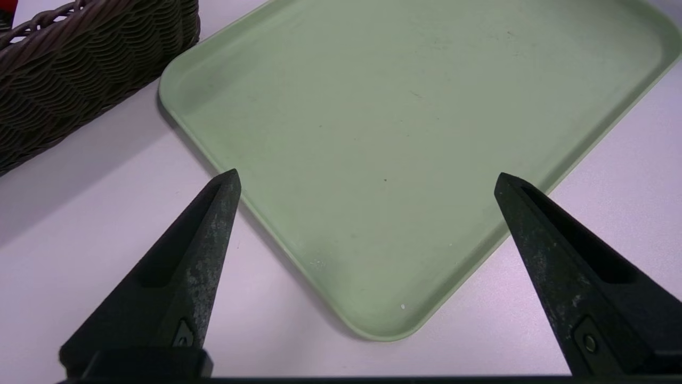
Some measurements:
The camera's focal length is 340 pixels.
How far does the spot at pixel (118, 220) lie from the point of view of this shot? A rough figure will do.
Roughly 24 centimeters from the viewpoint.
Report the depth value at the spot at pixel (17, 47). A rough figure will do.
Roughly 17 centimeters from the viewpoint.
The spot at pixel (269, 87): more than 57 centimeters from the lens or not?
No.
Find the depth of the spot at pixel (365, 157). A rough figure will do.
Maybe 26 centimeters.
